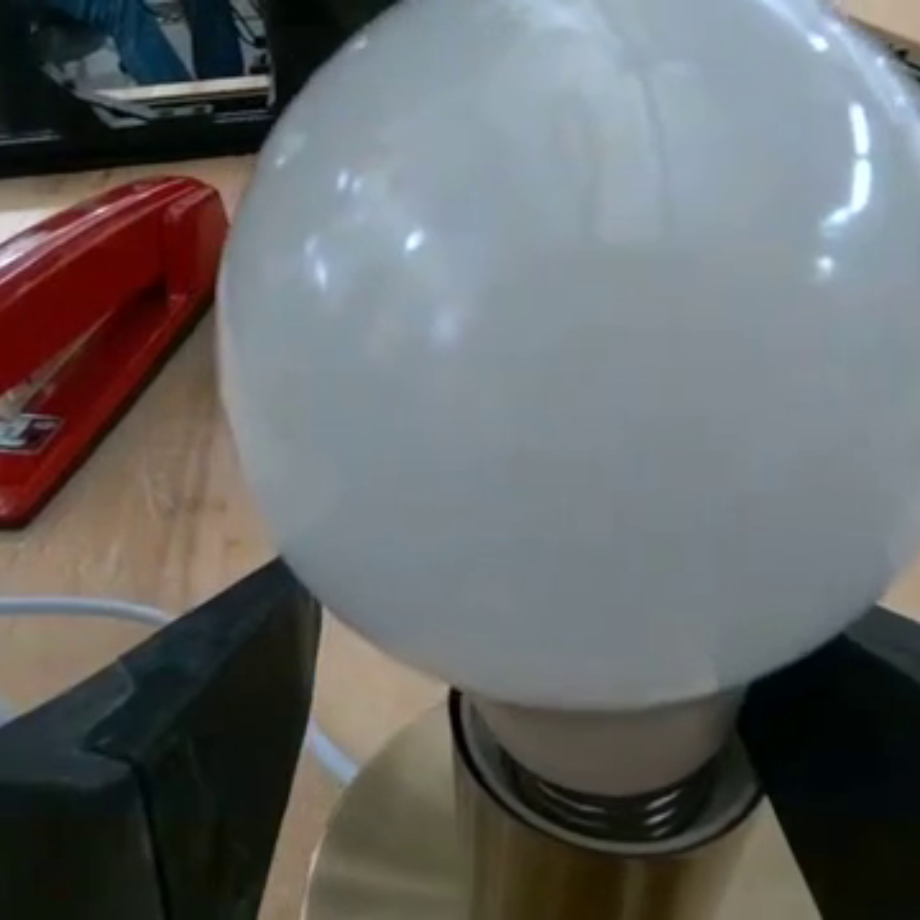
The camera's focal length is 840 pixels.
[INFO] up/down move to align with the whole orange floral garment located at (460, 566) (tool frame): Not in the image.
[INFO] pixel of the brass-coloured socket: (502, 857)
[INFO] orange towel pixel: Not in frame.
